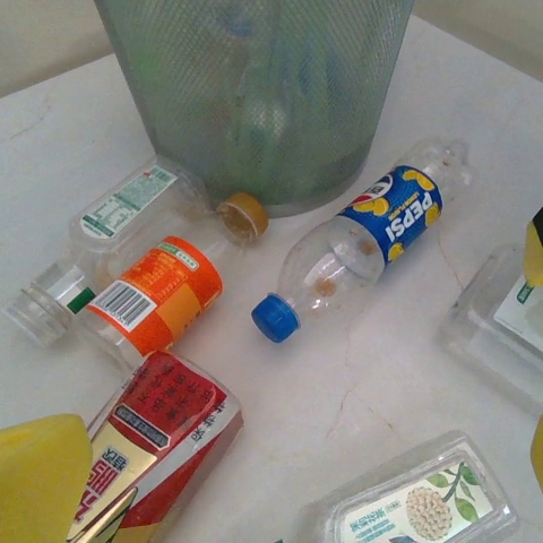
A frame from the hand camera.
Would you be wrong to say the Pepsi bottle @ (362, 243) is in neither the centre nor the right of the picture? -> yes
Would turning the camera to the left make the Pepsi bottle @ (362, 243) drift toward the edge of the frame? -> yes
